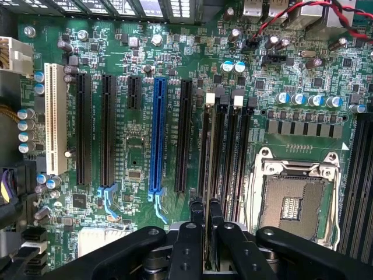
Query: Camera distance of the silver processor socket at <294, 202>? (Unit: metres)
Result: 0.195 metres.
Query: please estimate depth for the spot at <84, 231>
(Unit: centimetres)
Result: 19.5 centimetres.
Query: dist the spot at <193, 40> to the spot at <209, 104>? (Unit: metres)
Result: 0.054 metres.
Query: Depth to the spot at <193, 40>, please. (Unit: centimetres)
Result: 17.9 centimetres.
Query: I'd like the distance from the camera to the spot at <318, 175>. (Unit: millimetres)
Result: 191 millimetres.
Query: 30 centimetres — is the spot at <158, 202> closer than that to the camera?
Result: Yes.
